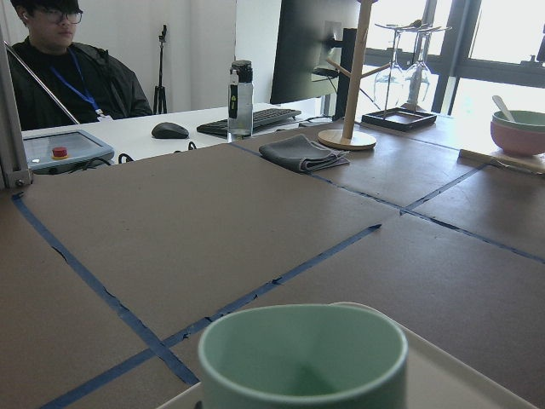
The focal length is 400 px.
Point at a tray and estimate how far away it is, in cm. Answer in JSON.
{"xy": [398, 118], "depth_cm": 109.1}
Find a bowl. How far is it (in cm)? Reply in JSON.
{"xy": [521, 138], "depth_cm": 76.7}
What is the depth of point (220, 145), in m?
0.793
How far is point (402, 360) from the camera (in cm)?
14.9
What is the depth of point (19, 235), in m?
0.433
